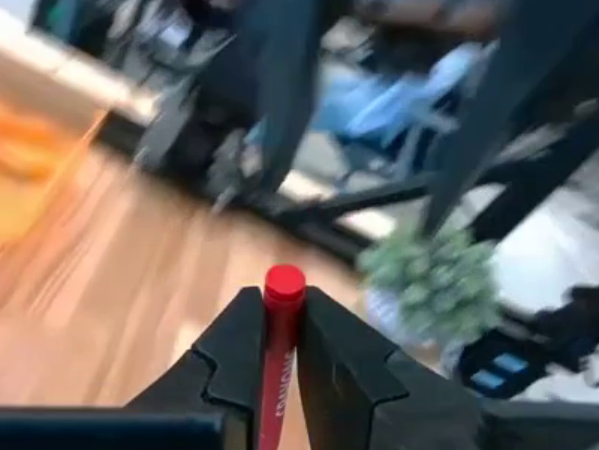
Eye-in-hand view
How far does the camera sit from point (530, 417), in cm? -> about 3.8 cm
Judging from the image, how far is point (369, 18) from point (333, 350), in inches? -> about 5.0 in
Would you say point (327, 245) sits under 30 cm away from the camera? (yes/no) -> no
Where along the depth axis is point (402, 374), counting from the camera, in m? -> about 0.069 m
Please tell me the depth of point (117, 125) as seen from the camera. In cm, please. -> about 58.1 cm
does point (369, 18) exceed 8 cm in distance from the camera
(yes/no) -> yes
